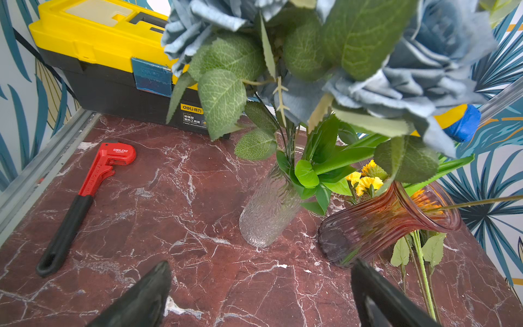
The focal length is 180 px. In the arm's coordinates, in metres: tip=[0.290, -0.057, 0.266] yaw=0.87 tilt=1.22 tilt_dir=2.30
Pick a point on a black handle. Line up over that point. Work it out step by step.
Black handle: pixel (53, 258)
Going straight down, the gripper lands at: (201, 312)
Error right in the image ≈ -0.210 m
Error up in the image ≈ 0.052 m
Image right, in the arm's axes = (cos(yaw), sin(yaw)) = (cos(0.87), sin(0.87)) = (0.645, 0.764)
Image up, in the arm's axes = (-sin(yaw), cos(yaw)) = (-0.764, 0.645)
Move = error right · image right + error up · image up = -0.210 · (0.645, 0.764) + 0.052 · (-0.764, 0.645) = (-0.175, -0.127) m
New position = tip + move = (0.290, -0.057) + (-0.175, -0.127) = (0.115, -0.184) m
Distance to move = √((-0.175)² + (-0.127)²) = 0.216 m
Lined up before moving (within 0.02 m)? 0.216 ≥ 0.02, so no
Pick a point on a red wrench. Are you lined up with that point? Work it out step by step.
Red wrench: pixel (115, 152)
Going straight down, the gripper lands at: (201, 312)
Error right in the image ≈ -0.211 m
Error up in the image ≈ 0.225 m
Image right, in the arm's axes = (cos(yaw), sin(yaw)) = (cos(0.87), sin(0.87)) = (0.645, 0.764)
Image up, in the arm's axes = (-sin(yaw), cos(yaw)) = (-0.764, 0.645)
Move = error right · image right + error up · image up = -0.211 · (0.645, 0.764) + 0.225 · (-0.764, 0.645) = (-0.308, -0.016) m
New position = tip + move = (0.290, -0.057) + (-0.308, -0.016) = (-0.018, -0.073) m
Distance to move = √((-0.308)² + (-0.016)²) = 0.308 m
Lined up (within 0.02 m)? 0.308 ≥ 0.02, so no
